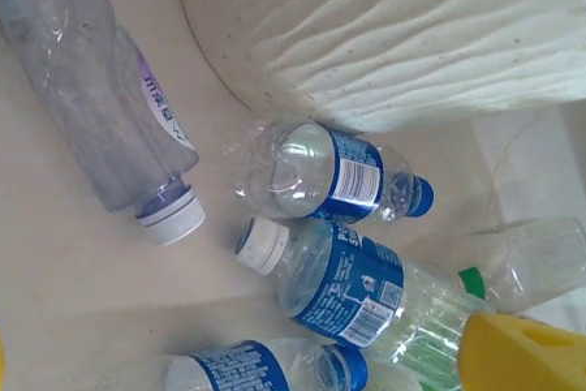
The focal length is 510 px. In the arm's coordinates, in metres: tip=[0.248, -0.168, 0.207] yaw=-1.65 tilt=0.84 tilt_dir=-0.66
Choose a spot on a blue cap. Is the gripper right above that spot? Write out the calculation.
Blue cap: pixel (423, 192)
Going straight down, the gripper lands at: (30, 297)
Offset right in the picture ≈ 0.249 m
Offset up in the picture ≈ 0.063 m
Picture right, in the arm's axes = (cos(yaw), sin(yaw)) = (cos(-1.65), sin(-1.65)) = (-0.079, -0.997)
Picture up, in the arm's axes = (-sin(yaw), cos(yaw)) = (0.997, -0.079)
Move = offset right · picture right + offset up · picture up = 0.249 · (-0.079, -0.997) + 0.063 · (0.997, -0.079) = (0.043, -0.253) m
New position = tip + move = (0.248, -0.168) + (0.043, -0.253) = (0.291, -0.421) m
Distance to move = √(0.043² + (-0.253)²) = 0.257 m
Lined up (within 0.02 m)? 0.257 ≥ 0.02, so no
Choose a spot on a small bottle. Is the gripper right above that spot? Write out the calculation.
Small bottle: pixel (345, 286)
Going straight down, the gripper lands at: (30, 297)
Offset right in the picture ≈ 0.151 m
Offset up in the picture ≈ 0.003 m
Picture right, in the arm's axes = (cos(yaw), sin(yaw)) = (cos(-1.65), sin(-1.65)) = (-0.079, -0.997)
Picture up, in the arm's axes = (-sin(yaw), cos(yaw)) = (0.997, -0.079)
Move = offset right · picture right + offset up · picture up = 0.151 · (-0.079, -0.997) + 0.003 · (0.997, -0.079) = (-0.009, -0.151) m
New position = tip + move = (0.248, -0.168) + (-0.009, -0.151) = (0.239, -0.319) m
Distance to move = √((-0.009)² + (-0.151)²) = 0.151 m
Lined up (within 0.02 m)? 0.151 ≥ 0.02, so no
